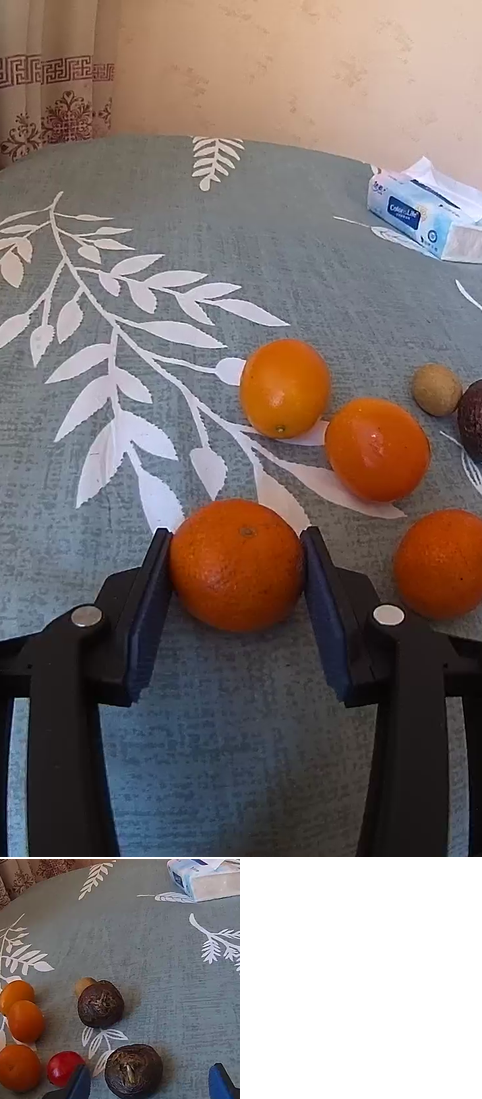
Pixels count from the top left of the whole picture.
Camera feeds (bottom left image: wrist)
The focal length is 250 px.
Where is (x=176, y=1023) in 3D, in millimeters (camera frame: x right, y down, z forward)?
(45, 36, 193)

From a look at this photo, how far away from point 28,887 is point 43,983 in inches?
19.14

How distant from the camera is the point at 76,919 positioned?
0.399 m

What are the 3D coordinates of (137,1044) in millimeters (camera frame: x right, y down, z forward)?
(12, 46, 170)

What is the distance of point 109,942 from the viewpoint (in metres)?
0.318

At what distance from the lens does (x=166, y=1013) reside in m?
0.203

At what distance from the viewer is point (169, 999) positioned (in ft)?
0.706

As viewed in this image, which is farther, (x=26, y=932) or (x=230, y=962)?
(x=26, y=932)

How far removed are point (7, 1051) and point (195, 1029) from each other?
14.9 centimetres

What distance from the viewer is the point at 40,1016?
218 mm

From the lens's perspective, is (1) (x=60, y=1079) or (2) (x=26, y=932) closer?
(1) (x=60, y=1079)

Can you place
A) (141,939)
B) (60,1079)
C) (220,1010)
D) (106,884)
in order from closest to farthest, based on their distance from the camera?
(60,1079)
(220,1010)
(141,939)
(106,884)

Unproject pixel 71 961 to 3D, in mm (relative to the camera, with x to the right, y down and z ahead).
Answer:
(-61, -22, 306)

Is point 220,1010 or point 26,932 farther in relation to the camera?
point 26,932

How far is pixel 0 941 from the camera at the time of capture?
1.380 ft

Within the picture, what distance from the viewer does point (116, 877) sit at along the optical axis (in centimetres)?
50.3

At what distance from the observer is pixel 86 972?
281 millimetres

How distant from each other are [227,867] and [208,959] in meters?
0.183

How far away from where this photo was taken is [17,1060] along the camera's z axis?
16.9 centimetres

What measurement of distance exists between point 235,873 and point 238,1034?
266mm

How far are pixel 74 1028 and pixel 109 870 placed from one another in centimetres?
43.2

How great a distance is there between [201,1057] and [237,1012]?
52 mm

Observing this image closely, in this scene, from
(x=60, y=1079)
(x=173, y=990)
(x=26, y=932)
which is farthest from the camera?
(x=26, y=932)
